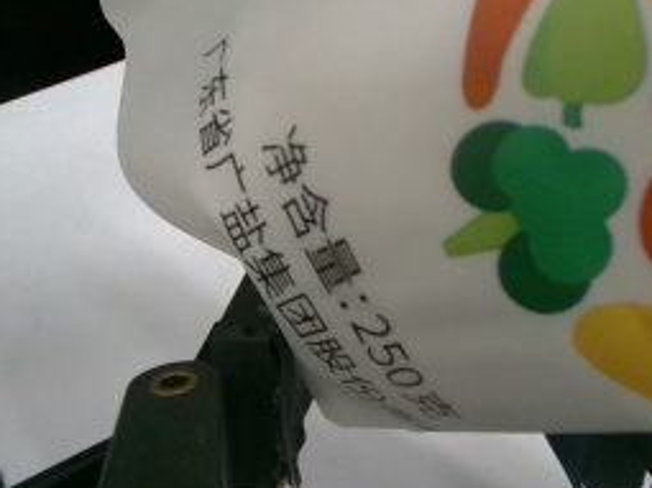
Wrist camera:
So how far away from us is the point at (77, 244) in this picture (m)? 0.237 m.
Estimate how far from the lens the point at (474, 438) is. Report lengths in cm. 15.2 cm.
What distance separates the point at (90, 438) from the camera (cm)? 16.6 cm.
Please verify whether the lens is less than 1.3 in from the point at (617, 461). No.
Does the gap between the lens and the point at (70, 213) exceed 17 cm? Yes.
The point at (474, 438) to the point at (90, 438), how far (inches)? 4.4 in.
